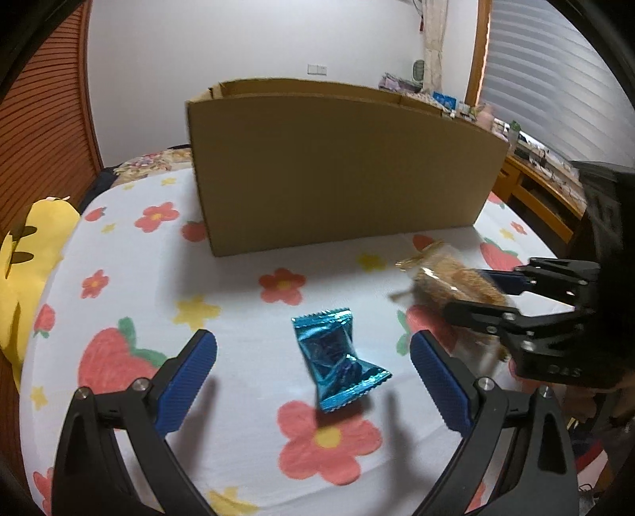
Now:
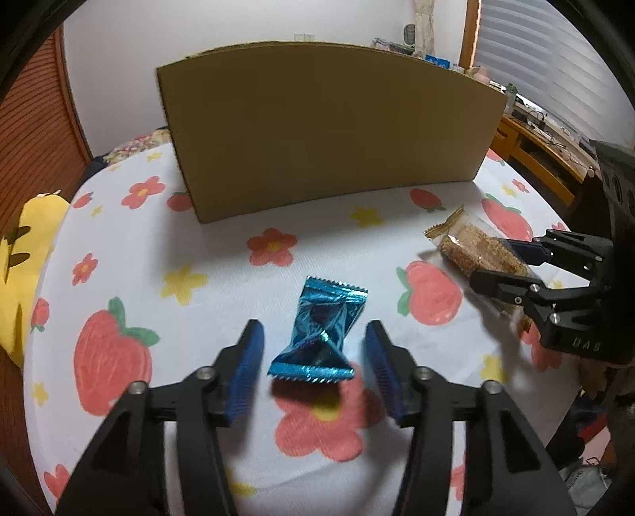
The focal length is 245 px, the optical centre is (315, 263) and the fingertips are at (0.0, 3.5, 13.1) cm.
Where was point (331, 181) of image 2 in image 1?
[340, 226]
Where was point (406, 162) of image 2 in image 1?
[411, 209]
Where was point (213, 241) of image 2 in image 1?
[226, 275]
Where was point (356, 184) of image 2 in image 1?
[363, 229]
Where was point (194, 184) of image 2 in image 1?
[212, 219]
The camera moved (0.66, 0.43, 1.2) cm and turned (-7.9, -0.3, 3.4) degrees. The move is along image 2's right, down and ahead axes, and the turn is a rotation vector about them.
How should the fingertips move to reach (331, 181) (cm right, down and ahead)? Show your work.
Same point in image 1: (340, 226)
Lens distortion: small
With the camera's turn undone = (340, 226) rotated by (7.9, 0.3, -3.4) degrees = (339, 189)
Parallax in x = 339 - 331 = 8 px, too small to triangulate
Depth ≈ 18.4 cm
Right of the camera ≈ 1.2 cm
Down from the camera ≈ -6.4 cm
From the fingertips = (right, down, depth) - fingertips = (1.2, -6.4, 18.4) - (0.0, 3.5, 13.1) = (1.2, -9.9, 5.3) cm
Between the fingers? no
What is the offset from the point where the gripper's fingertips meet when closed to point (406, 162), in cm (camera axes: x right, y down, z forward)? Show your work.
Same point in image 1: (411, 209)
Lens distortion: too large to triangulate
Depth ≈ 19.0 cm
Right of the camera ≈ 8.0 cm
Down from the camera ≈ -8.9 cm
From the fingertips = (right, down, depth) - fingertips = (8.0, -8.9, 19.0) - (0.0, 3.5, 13.1) = (8.0, -12.4, 5.9) cm
Between the fingers? no
